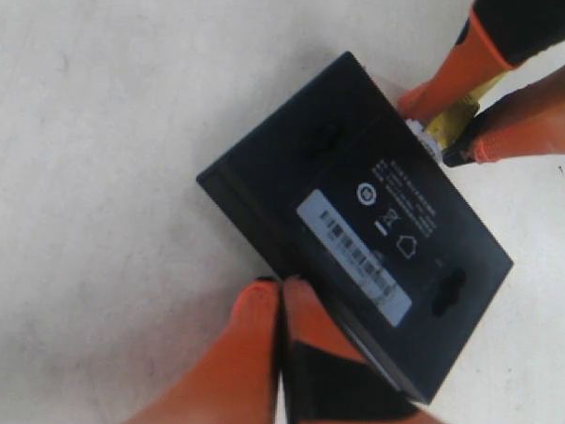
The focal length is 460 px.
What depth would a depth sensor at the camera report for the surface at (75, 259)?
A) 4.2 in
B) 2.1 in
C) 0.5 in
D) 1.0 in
A
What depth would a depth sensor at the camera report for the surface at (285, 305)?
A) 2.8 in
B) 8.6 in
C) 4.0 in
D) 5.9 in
C
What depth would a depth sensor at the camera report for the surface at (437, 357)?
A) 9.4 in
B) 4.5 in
B
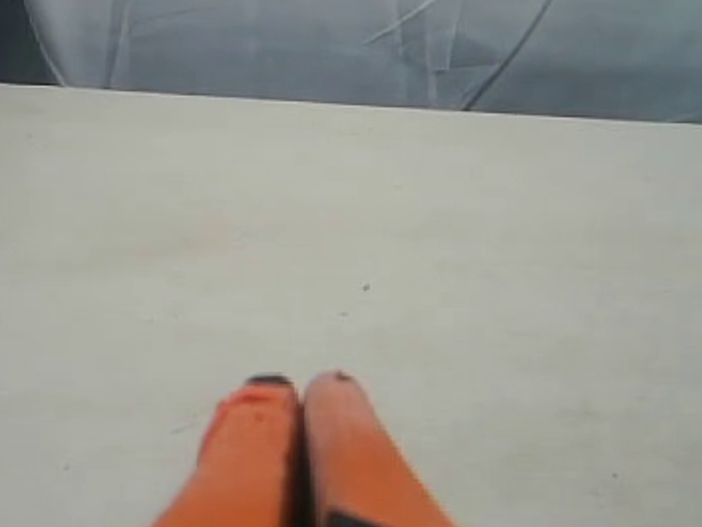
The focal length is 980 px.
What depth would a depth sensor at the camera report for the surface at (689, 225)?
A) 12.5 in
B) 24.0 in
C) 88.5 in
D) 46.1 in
B
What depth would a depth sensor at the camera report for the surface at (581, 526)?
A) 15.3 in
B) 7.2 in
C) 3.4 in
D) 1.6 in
A
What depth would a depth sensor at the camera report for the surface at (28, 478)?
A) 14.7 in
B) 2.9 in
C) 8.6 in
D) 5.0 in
A
